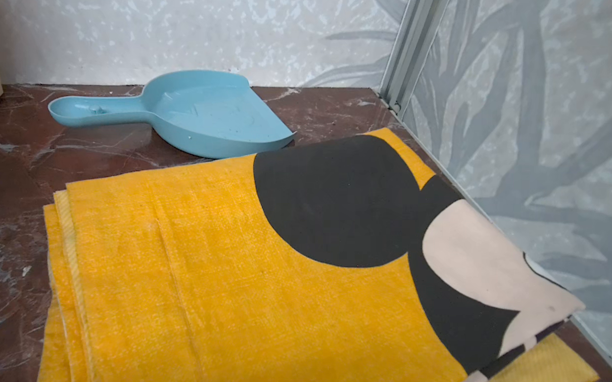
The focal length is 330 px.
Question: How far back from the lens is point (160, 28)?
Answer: ~0.394 m

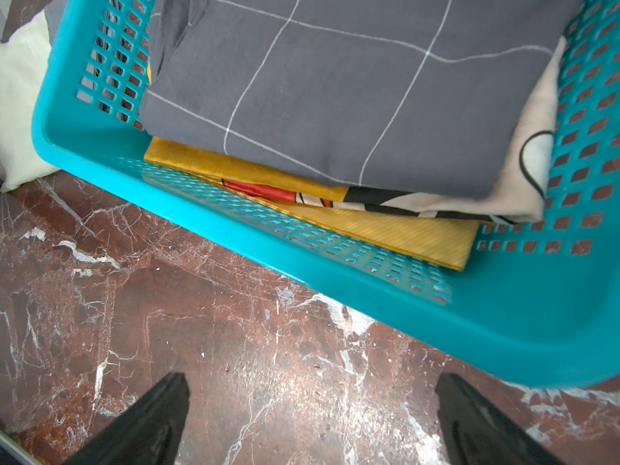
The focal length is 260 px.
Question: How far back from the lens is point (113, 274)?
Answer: ~0.303 m

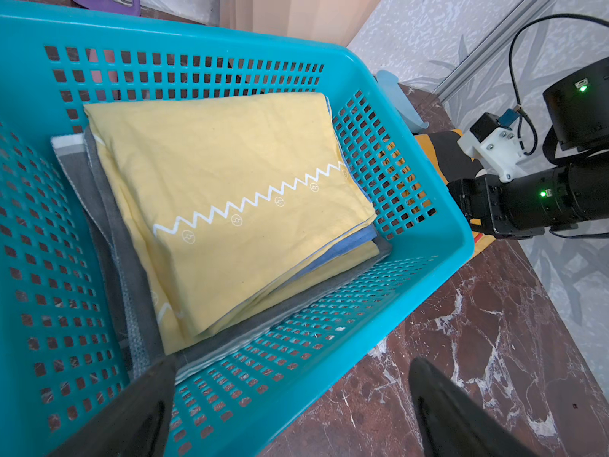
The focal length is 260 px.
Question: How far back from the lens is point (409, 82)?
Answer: ~0.673 m

